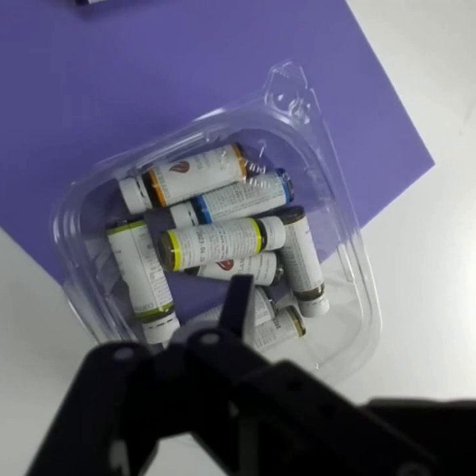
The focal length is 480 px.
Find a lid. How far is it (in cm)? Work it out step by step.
Pixel: (133, 190)
Edge pixels: (127, 178), (142, 212)
Span in the image = √((142 − 127)² + (212 − 178)²) = 37 px
True span ≈ 2.1 cm
Distance from the camera = focal length × true span / span in the image = 480 × 2.1 / 37 = 27.2 cm
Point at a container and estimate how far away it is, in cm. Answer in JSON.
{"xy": [271, 123], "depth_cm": 32.6}
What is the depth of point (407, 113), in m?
0.357
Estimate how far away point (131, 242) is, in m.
0.287
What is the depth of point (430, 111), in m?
0.363
